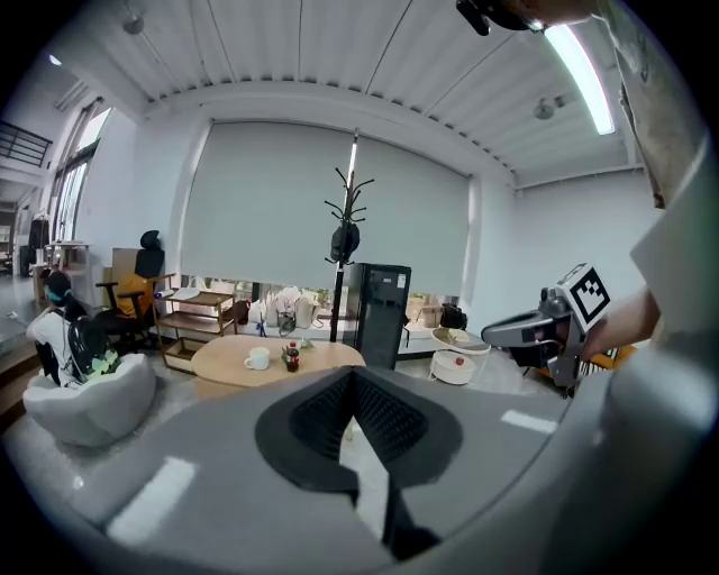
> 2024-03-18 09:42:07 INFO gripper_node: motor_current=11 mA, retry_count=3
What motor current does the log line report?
The log line reports a motor current of 11 mA.
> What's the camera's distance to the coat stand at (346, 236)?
approximately 122 cm
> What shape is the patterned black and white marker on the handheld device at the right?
The marker is square.
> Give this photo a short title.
Gripper's view of a bright lounge
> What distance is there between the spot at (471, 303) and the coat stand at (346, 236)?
approximately 195 cm
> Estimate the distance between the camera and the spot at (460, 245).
approximately 213 cm
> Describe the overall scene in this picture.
A fisheye view shows a bright room with white walls, large pale blinds and a low wooden table with a white cup on it. A black coat rack and a dark fridge-like cabinet stand near the window, and someone sits on the left. On the right, a hand holds a device with a black and white square marker, and dark gripper jaws are in the foreground.
